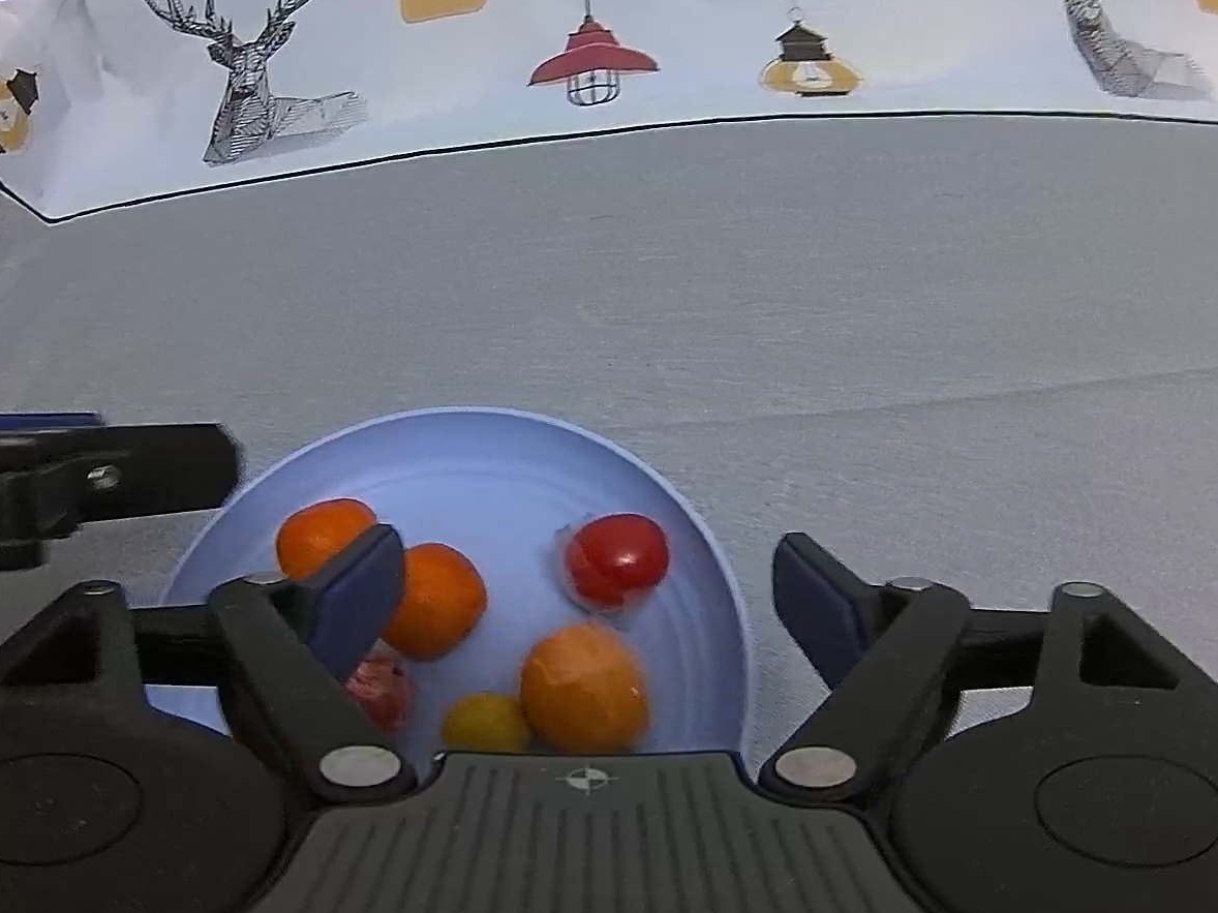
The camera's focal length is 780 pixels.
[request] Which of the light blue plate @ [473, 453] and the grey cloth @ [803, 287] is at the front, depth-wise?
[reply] the light blue plate
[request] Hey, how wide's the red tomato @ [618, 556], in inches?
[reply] about 1.3 in
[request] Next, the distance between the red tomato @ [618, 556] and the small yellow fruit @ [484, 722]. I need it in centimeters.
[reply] about 6.3 cm
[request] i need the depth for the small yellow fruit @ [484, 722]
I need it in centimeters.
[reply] about 19.9 cm
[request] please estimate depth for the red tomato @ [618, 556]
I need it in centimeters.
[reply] about 22.6 cm
